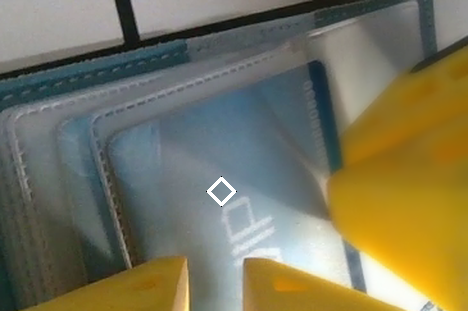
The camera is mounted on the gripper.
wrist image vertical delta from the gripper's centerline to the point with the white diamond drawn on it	up: 10 millimetres
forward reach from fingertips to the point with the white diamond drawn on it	14 millimetres
